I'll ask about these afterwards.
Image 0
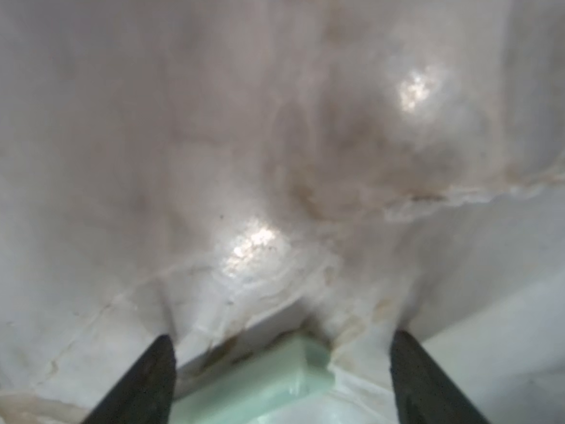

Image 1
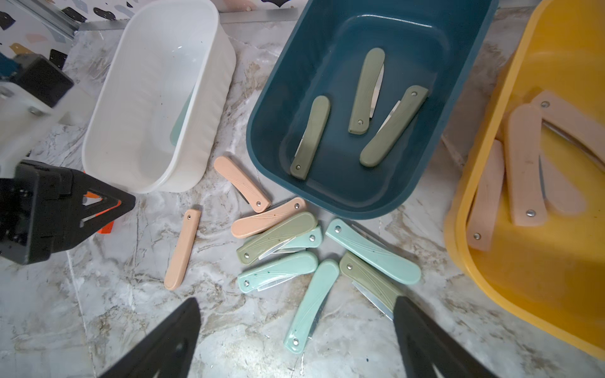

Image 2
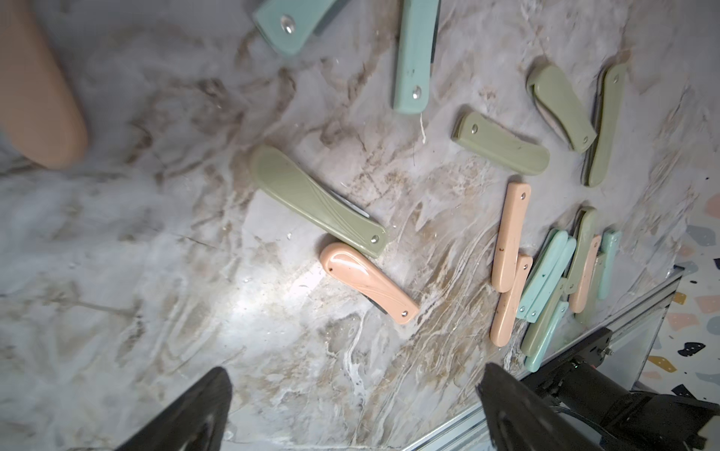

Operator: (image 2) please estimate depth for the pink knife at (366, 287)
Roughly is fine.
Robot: It's roughly 7 inches from the lens.
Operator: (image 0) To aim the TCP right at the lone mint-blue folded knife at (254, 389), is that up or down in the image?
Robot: Shift down.
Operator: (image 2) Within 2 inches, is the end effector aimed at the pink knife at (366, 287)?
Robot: Yes.
